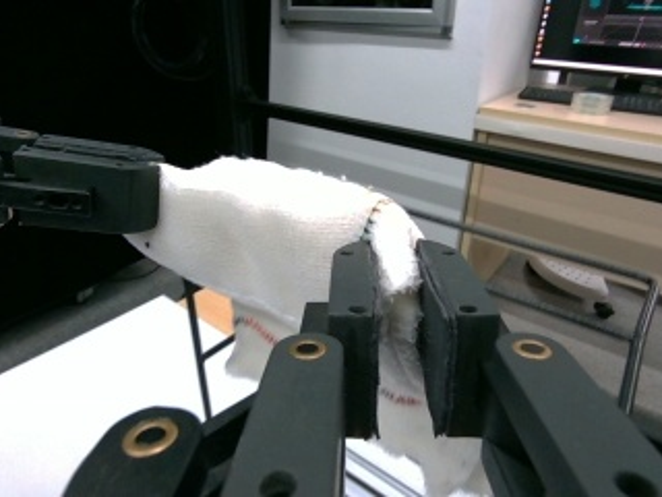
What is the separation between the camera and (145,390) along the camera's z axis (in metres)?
0.490

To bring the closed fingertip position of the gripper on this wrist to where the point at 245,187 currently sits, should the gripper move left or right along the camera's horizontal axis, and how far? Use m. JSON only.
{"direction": "left", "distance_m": 0.043}

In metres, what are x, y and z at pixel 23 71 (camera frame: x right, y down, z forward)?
(-0.768, -0.444, 1.162)

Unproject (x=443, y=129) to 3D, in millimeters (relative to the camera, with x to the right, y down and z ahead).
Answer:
(344, -361, 1348)

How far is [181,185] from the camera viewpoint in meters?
0.158

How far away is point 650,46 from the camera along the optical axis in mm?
1277

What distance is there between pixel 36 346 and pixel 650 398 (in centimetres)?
190.3

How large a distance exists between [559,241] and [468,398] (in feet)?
4.544

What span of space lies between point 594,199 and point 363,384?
133.9 centimetres

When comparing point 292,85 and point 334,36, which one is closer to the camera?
point 334,36

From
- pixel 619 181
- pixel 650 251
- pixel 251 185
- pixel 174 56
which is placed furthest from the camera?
pixel 174 56

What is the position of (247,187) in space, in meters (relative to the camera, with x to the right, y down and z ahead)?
(-0.027, -0.020, 0.149)

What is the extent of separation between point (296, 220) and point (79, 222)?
0.076 meters

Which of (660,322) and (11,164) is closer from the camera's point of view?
(11,164)

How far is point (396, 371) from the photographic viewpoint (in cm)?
9.8

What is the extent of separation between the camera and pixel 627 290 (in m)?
1.717

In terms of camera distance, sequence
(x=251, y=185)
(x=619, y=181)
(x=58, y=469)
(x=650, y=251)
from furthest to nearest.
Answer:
(x=650, y=251) → (x=619, y=181) → (x=58, y=469) → (x=251, y=185)

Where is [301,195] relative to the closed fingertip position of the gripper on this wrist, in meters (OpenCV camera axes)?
(-0.023, -0.021, 0.015)

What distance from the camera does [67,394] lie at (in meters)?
0.485

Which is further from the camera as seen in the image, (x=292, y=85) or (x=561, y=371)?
(x=292, y=85)

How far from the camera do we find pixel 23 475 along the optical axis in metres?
0.403

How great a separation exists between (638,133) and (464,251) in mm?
608

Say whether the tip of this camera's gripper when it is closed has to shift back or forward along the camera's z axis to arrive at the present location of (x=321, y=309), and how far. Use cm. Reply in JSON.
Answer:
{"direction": "back", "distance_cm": 2.1}

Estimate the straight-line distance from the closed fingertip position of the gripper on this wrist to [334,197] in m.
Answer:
0.025

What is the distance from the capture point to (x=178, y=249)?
0.541 ft

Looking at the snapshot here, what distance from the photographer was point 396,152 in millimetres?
1491

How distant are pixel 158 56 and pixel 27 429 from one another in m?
1.229
